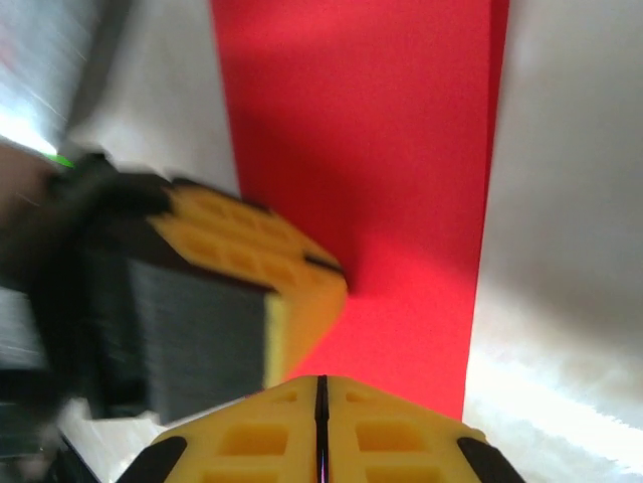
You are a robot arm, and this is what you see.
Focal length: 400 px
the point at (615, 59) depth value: 0.088 metres
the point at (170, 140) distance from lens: 0.199 metres
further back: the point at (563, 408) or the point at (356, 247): the point at (356, 247)
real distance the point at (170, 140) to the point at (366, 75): 0.117 metres
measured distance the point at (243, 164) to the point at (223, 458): 0.129 metres
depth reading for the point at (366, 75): 0.126 metres
